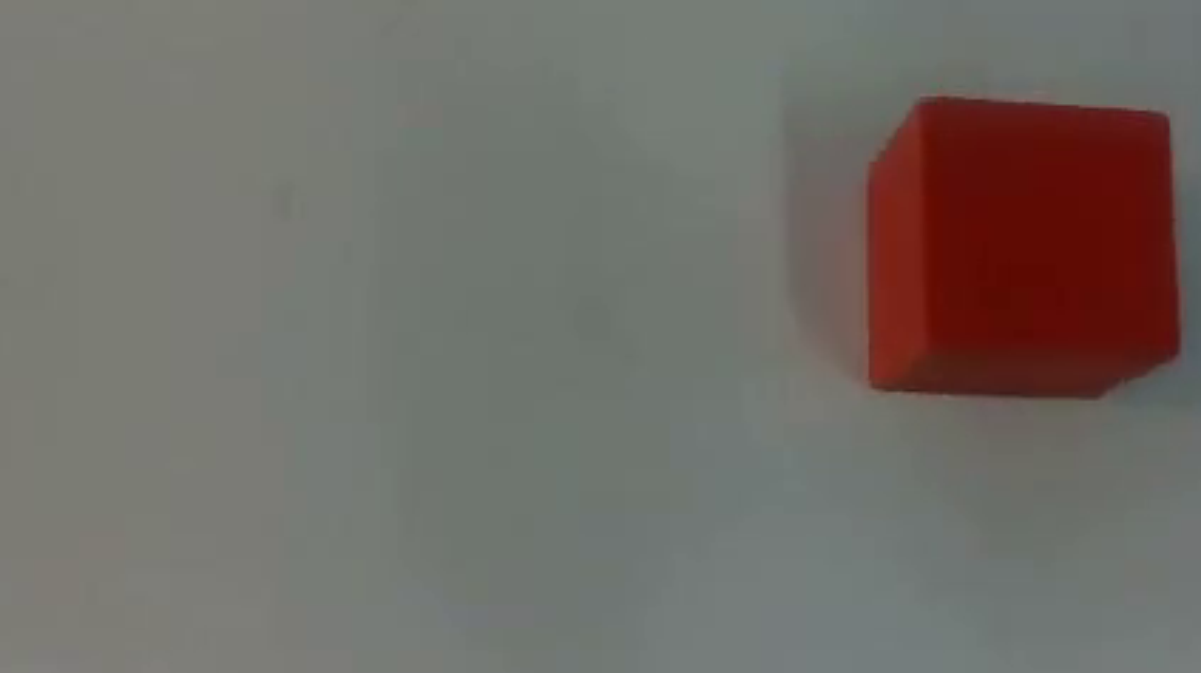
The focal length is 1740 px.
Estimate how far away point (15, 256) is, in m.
0.34
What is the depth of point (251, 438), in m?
0.34
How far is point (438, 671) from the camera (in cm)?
33.8
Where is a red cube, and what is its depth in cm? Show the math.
Pixel: (1023, 234)
Edges: (870, 248), (1174, 248)
Span in pixels = 1174 - 870 = 304 px
True span ≈ 6.1 cm
Depth = focal length · true span / span in pixels = 1740 · 6.1 / 304 = 34.9 cm
